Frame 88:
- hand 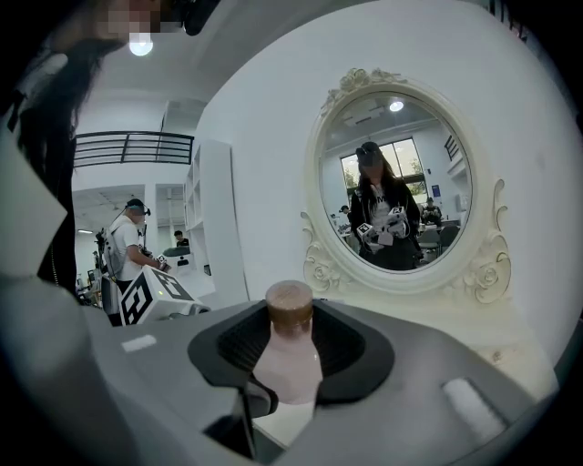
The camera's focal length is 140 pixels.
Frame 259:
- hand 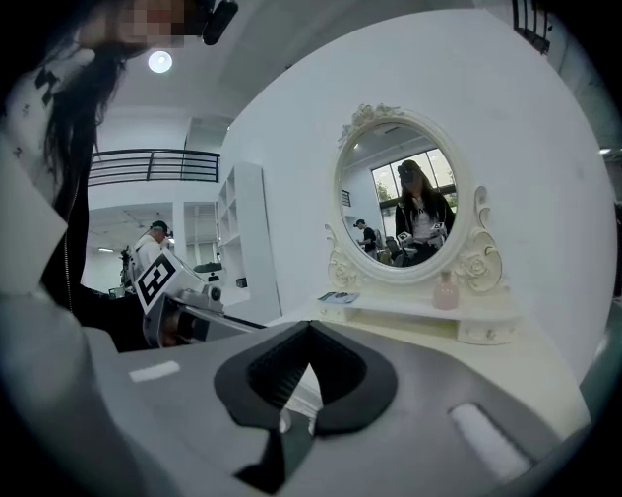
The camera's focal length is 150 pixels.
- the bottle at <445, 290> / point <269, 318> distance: 1.204 metres
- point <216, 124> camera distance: 2.989 metres
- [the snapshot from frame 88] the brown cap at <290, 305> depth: 0.093 metres
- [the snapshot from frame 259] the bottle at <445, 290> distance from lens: 0.317 metres
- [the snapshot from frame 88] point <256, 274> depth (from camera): 0.901 metres
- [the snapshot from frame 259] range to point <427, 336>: 0.336 metres
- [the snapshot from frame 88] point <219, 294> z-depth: 0.873 metres
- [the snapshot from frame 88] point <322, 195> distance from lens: 0.472 metres
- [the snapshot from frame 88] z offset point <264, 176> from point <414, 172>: 0.439 metres
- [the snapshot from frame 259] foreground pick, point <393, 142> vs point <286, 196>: point <393, 142>
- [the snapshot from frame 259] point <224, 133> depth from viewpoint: 3.209 metres
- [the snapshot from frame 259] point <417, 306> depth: 0.373 metres
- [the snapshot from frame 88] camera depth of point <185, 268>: 1.695 metres
